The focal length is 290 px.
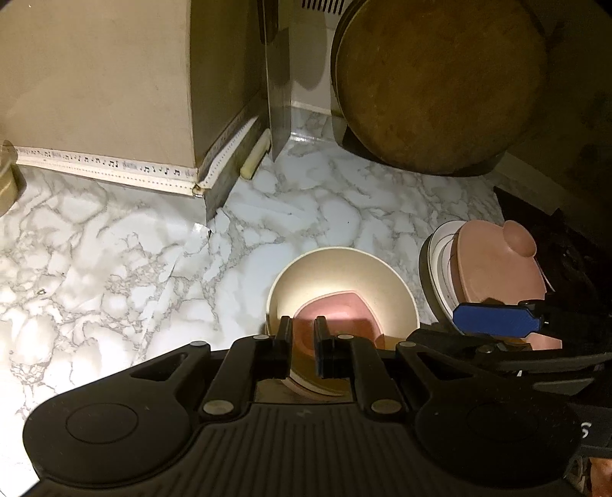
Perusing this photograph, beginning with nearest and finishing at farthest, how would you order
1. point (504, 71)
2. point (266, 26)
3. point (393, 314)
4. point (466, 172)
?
point (393, 314)
point (266, 26)
point (504, 71)
point (466, 172)

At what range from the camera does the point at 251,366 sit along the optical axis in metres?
0.08

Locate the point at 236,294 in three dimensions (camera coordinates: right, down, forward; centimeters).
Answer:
(-6.9, 4.3, 29.2)

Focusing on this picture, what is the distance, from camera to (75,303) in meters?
0.24

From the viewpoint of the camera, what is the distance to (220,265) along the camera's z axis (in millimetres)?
308

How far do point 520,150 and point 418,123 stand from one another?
0.38 meters

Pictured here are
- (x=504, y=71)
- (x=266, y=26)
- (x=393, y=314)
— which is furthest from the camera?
(x=504, y=71)

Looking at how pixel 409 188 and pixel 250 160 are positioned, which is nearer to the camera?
pixel 250 160

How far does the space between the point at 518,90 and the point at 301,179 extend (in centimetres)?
40.2

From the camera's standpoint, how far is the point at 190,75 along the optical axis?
0.20 meters

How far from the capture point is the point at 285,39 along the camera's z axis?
0.33 metres

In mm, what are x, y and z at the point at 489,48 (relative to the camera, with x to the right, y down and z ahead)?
(266, -292, 260)

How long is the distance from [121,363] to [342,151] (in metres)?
0.45

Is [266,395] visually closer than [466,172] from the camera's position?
Yes

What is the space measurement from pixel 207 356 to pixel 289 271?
0.416 ft

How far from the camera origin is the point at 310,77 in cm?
39.9

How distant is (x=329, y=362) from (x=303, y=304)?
12.8 centimetres

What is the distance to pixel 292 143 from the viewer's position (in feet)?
1.52

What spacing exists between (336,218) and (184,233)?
0.643ft

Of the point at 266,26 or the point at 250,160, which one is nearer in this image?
the point at 266,26

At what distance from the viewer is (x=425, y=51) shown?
28.4cm

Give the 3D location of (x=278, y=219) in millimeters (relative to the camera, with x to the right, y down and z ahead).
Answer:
(-31, -44, 360)

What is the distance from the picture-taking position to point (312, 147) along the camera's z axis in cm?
46.7
